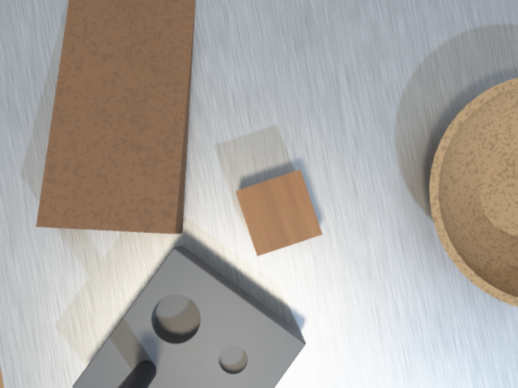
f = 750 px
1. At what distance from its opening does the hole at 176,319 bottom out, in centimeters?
1.4
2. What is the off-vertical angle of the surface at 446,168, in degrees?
31
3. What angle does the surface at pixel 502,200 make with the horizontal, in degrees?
0
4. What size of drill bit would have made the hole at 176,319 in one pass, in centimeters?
2.1
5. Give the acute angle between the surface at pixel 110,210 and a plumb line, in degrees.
75
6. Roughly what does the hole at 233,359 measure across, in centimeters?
1.2
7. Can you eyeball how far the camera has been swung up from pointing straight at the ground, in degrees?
2
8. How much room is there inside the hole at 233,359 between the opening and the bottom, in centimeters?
0.5
